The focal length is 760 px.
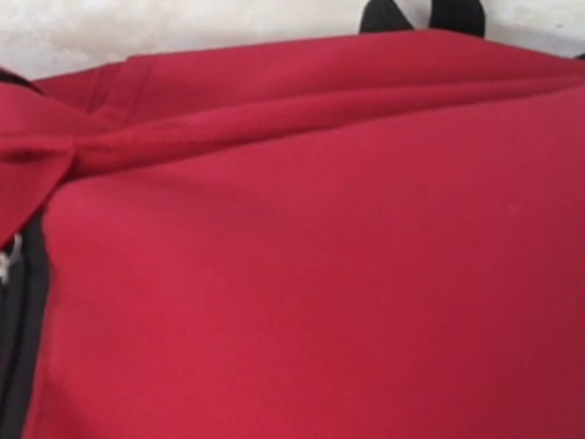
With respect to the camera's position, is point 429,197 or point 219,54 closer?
point 429,197

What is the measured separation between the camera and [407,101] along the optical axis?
0.622 ft

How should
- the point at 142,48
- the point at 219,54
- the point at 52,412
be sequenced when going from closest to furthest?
the point at 52,412, the point at 219,54, the point at 142,48

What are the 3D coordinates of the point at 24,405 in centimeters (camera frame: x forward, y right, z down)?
(12.1, -4.5, 3.1)

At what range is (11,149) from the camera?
0.17 meters

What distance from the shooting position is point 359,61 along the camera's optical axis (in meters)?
0.23

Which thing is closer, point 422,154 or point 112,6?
point 422,154

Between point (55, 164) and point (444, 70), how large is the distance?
0.13m

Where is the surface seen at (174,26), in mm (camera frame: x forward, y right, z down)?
(334, -52, -87)

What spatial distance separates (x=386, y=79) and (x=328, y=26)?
0.316ft

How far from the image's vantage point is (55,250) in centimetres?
13.8

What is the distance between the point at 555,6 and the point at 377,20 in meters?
0.08

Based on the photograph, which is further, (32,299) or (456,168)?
(456,168)

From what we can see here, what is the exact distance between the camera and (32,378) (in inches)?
4.84

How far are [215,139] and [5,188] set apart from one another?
0.160ft

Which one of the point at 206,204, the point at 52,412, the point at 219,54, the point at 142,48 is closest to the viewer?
the point at 52,412

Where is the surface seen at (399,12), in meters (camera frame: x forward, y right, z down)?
(0.271, 0.039, -0.075)

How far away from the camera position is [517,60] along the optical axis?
239 mm

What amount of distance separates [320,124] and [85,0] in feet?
0.70

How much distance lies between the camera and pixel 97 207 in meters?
0.14

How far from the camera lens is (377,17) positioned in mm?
277

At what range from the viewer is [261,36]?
1.059 feet
